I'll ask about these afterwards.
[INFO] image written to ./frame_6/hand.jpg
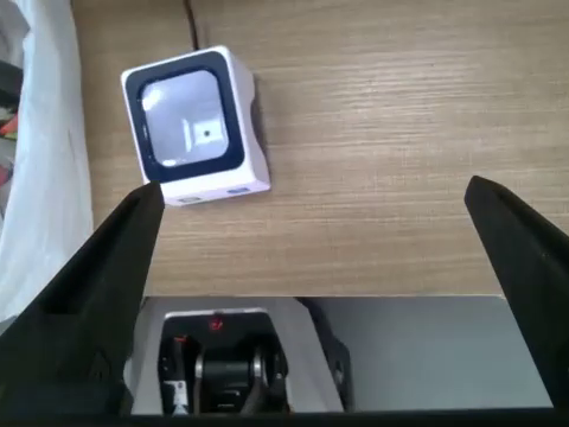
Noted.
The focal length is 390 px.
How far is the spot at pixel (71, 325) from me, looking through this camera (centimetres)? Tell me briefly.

Somewhere near 7.4 cm.

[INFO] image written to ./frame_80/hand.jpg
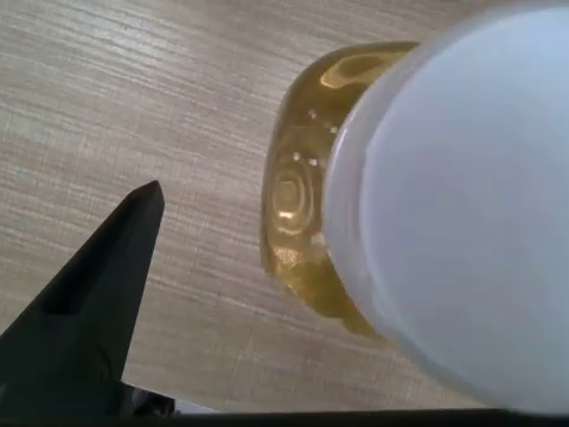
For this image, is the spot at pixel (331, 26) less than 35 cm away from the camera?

Yes.

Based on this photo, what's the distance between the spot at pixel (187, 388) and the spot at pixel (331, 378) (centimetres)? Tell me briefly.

Close to 7.6 cm.

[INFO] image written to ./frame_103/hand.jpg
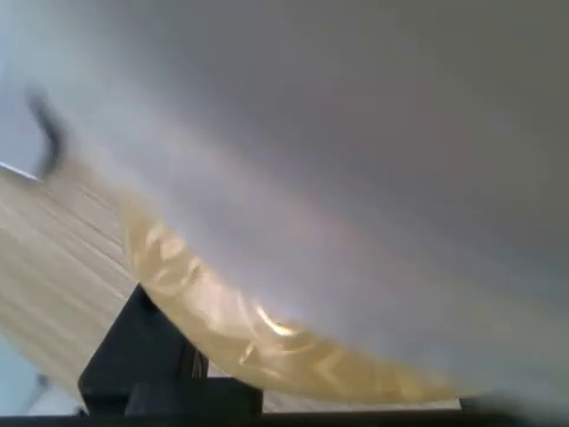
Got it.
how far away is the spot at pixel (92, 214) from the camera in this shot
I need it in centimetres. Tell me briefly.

Maybe 20.9 cm.

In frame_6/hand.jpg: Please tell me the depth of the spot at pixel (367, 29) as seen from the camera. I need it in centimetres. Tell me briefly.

About 31.5 cm from the camera.

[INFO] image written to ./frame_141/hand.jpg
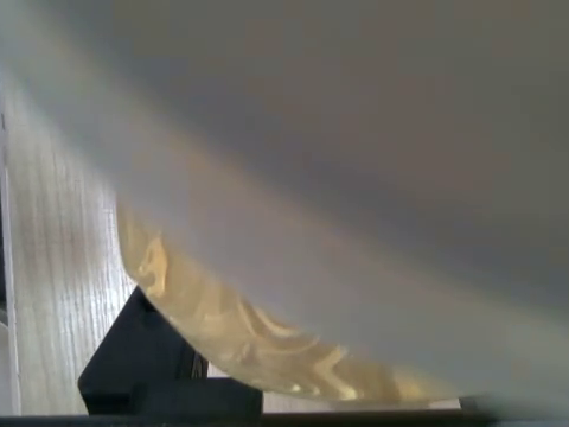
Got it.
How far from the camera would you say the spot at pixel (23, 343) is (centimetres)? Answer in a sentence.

I'd say 23.2 cm.

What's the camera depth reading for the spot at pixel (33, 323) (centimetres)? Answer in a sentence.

The depth is 23.5 cm.

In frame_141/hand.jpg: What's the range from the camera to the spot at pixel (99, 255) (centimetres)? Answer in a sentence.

That's 25.8 cm.

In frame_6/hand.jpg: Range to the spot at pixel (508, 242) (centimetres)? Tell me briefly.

Roughly 10.3 cm.

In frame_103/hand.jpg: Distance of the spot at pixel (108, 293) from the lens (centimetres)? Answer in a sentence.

The camera is 20.2 cm from the spot at pixel (108, 293).

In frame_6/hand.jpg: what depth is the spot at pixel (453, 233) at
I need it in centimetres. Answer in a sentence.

I'd say 30.6 cm.

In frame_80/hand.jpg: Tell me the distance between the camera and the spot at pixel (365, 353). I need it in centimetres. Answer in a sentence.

That's 20.8 cm.

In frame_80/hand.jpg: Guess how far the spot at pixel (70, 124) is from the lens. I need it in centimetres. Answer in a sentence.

The camera is 20.3 cm from the spot at pixel (70, 124).

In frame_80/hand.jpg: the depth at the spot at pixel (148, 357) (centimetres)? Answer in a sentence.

The depth is 20.4 cm.

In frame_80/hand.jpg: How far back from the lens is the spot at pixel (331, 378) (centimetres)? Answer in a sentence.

It's roughly 20.6 cm from the lens.

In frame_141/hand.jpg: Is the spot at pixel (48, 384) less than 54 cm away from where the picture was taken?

Yes.

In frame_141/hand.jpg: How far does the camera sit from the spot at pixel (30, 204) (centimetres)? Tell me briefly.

23.5 cm, roughly.

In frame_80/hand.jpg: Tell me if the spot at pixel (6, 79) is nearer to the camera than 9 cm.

No.

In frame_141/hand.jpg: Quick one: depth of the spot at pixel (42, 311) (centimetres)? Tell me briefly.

23.8 cm or so.

